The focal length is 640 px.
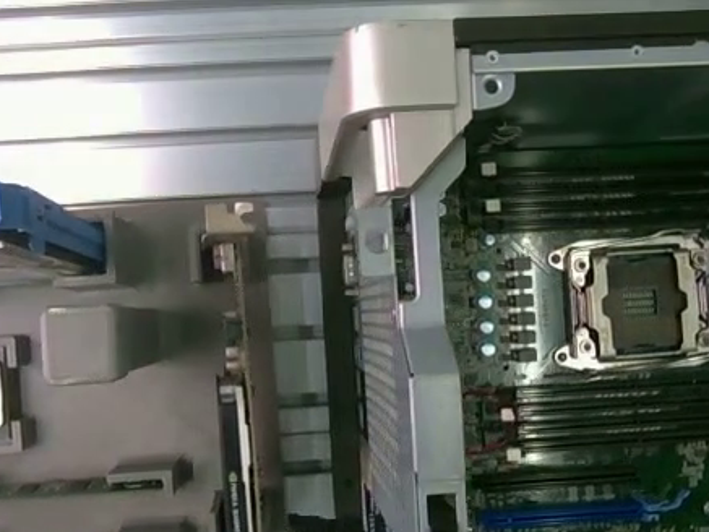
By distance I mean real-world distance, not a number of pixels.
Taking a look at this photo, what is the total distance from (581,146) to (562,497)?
199 mm

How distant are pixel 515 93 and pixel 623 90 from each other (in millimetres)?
45

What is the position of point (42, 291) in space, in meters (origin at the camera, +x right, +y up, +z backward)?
(-0.179, -0.014, -0.352)

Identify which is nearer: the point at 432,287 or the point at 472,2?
the point at 432,287

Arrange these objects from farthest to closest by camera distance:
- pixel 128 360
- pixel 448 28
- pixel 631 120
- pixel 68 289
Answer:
1. pixel 68 289
2. pixel 631 120
3. pixel 128 360
4. pixel 448 28

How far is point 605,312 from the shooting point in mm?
375

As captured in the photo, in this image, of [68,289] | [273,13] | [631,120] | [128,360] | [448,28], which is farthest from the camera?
[273,13]

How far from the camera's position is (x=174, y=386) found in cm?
35.7

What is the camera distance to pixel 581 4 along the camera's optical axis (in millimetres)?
413

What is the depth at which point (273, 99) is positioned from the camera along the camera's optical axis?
1.269ft

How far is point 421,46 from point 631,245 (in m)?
0.218

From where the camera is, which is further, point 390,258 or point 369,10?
point 369,10

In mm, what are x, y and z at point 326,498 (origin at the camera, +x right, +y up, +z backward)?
(-16, -137, -369)

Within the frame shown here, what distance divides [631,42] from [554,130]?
3.83 inches

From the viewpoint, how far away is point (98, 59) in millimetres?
378

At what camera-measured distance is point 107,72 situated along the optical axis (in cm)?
37.8

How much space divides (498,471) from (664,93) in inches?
8.30

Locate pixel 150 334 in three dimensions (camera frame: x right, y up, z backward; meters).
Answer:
(-0.106, -0.036, -0.321)

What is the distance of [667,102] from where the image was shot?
0.944ft

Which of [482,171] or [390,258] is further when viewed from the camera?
[482,171]

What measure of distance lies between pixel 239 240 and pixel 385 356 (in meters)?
0.088

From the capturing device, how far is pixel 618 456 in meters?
0.371

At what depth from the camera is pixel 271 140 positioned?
38.4 centimetres
